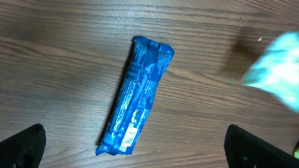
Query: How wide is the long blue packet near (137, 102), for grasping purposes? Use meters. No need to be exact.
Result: 0.06 m
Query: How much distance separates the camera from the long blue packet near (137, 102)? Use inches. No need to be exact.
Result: 10 in
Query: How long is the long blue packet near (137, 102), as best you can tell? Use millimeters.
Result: 188 mm
